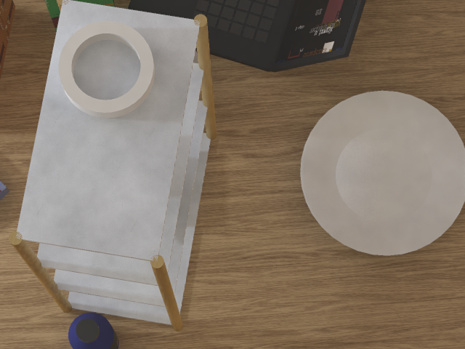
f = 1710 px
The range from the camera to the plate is 2.4 m.
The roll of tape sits 1.9 m from the camera.
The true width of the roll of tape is 0.1 m.
